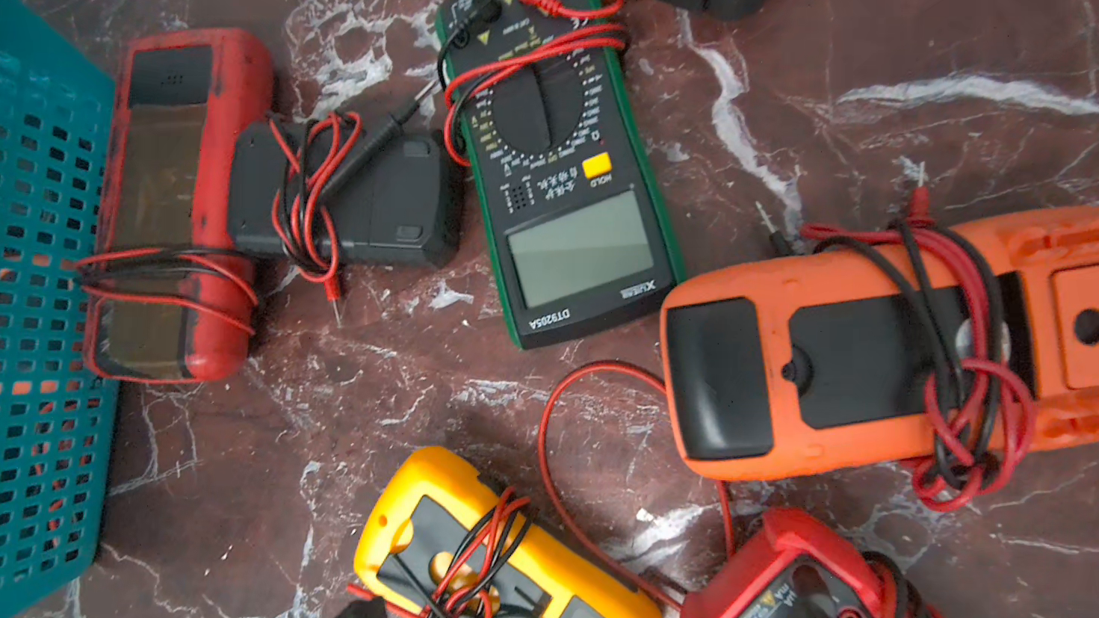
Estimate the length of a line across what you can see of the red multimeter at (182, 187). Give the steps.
Actual size ≈ 18.4 cm
Edges: (163, 382), (198, 30)
Apparent size = √((198 − 163)² + (382 − 30)²) = 354 px
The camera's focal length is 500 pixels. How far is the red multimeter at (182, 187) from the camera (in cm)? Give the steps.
Distance from the camera = focal length × actual size / apparent size = 500 × 18.4 / 354 = 26.0 cm
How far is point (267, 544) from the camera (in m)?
0.294
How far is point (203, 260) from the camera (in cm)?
26.4
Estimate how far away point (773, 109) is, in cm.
24.5
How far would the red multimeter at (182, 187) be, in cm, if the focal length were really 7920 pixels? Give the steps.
Distance from the camera = focal length × actual size / apparent size = 7920 × 18.4 / 354 = 411.7 cm
